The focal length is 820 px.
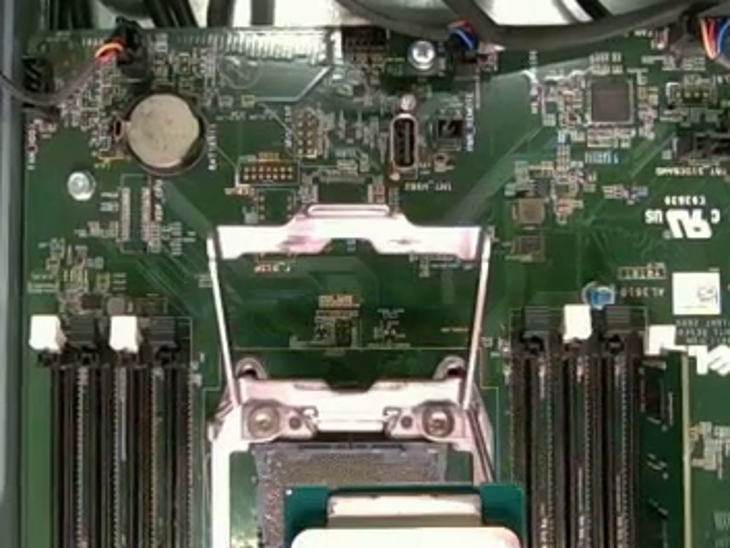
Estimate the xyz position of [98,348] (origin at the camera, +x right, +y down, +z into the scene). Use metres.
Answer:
(-0.071, 0.020, 0.216)

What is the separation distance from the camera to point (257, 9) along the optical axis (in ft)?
0.793

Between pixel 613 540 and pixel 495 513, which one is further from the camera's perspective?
pixel 613 540

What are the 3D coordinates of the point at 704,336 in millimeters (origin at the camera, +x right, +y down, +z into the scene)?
(92, 17, 223)

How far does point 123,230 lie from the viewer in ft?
0.737

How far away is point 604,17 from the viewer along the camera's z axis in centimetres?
21.9

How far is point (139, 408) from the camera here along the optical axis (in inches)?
8.65

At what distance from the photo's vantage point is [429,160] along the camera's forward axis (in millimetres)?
225

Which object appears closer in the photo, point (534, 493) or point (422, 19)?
point (534, 493)

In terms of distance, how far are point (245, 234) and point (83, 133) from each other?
5.4cm

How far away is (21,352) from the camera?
0.223 meters

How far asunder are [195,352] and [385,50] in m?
0.098

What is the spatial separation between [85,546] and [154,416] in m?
0.040

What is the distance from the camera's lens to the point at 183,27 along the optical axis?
0.781 feet

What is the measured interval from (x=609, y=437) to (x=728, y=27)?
0.110 meters

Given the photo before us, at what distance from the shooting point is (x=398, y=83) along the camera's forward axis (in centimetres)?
22.6

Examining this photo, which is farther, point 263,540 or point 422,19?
point 422,19

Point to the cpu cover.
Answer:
(352, 240)
